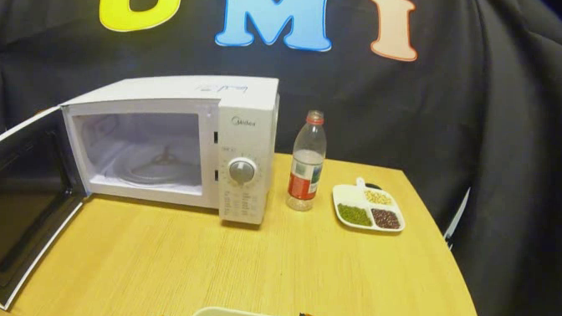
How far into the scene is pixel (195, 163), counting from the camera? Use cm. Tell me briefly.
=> Pixel (195, 163) sits 57.2 centimetres from the camera.
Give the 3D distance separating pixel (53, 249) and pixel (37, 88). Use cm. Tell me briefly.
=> The estimated distance from pixel (37, 88) to pixel (53, 249) is 76.1 centimetres.
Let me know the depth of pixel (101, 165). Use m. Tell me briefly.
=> The range from the camera to pixel (101, 165) is 0.507 metres.
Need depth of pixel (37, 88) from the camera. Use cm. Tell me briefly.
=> Pixel (37, 88) appears at a camera distance of 64.9 centimetres.
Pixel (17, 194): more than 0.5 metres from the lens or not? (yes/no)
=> No.
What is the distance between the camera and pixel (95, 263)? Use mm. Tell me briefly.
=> Pixel (95, 263) lies at roughly 320 millimetres from the camera.
